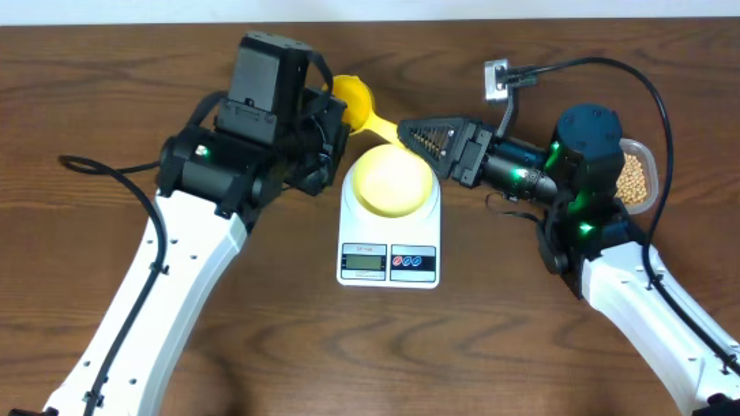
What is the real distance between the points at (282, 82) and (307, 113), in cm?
10.6
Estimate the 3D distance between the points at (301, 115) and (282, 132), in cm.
6.0
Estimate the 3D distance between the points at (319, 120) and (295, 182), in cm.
7.1
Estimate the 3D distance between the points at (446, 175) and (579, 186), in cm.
13.4
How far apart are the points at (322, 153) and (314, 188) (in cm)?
4.2
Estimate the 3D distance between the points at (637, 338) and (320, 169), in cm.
33.0
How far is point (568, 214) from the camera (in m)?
0.61
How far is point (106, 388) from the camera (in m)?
0.41
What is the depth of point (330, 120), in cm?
60.9
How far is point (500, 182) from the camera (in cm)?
64.6
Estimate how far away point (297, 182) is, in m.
0.65
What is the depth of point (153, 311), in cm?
42.5
